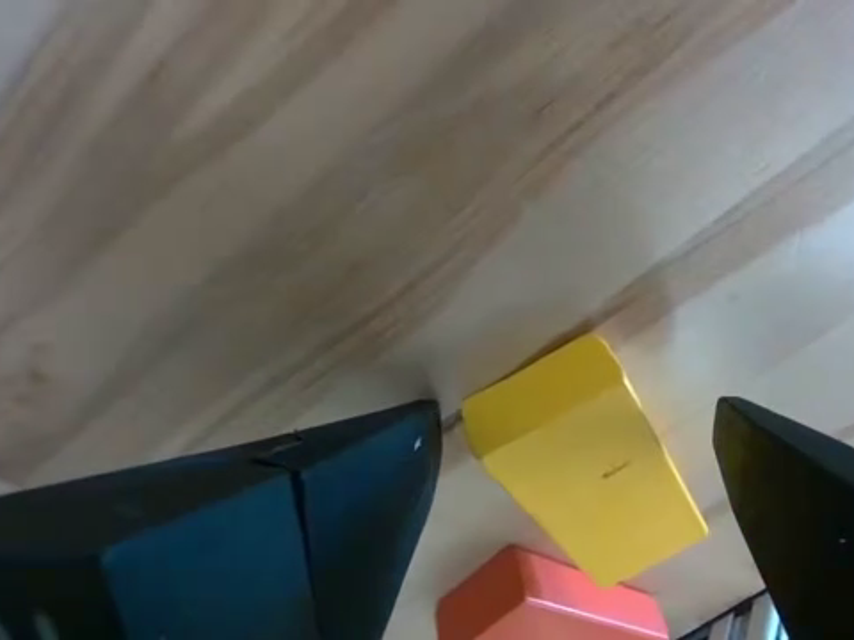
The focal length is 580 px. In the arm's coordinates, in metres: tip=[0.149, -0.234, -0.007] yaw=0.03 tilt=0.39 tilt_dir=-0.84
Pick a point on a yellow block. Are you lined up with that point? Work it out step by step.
Yellow block: at (564, 441)
Going straight down, the gripper lands at: (569, 426)
Offset right in the image ≈ -0.004 m
Offset up in the image ≈ 0.004 m
Image right, in the arm's axes = (cos(yaw), sin(yaw)) = (cos(0.03), sin(0.03)) = (1.000, 0.030)
Image up, in the arm's axes = (-sin(yaw), cos(yaw)) = (-0.030, 1.000)
Move = offset right · image right + offset up · image up = -0.004 · (1.000, 0.030) + 0.004 · (-0.030, 1.000) = (-0.004, 0.004) m
New position = tip + move = (0.149, -0.234) + (-0.004, 0.004) = (0.145, -0.230) m
Length of the move = √((-0.004)² + 0.004²) = 0.006 m
Lined up (within 0.02 m)? 0.006 < 0.02, so yes
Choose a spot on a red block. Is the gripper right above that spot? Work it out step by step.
Red block: at (529, 598)
Going straight down, the gripper lands at: (569, 426)
Offset right in the image ≈ -0.009 m
Offset up in the image ≈ -0.048 m
Image right, in the arm's axes = (cos(yaw), sin(yaw)) = (cos(0.03), sin(0.03)) = (1.000, 0.030)
Image up, in the arm's axes = (-sin(yaw), cos(yaw)) = (-0.030, 1.000)
Move = offset right · image right + offset up · image up = -0.009 · (1.000, 0.030) + (-0.048) · (-0.030, 1.000) = (-0.008, -0.048) m
New position = tip + move = (0.149, -0.234) + (-0.008, -0.048) = (0.141, -0.282) m
Length of the move = √((-0.008)² + (-0.048)²) = 0.049 m
Lined up (within 0.02 m)? 0.049 ≥ 0.02, so no
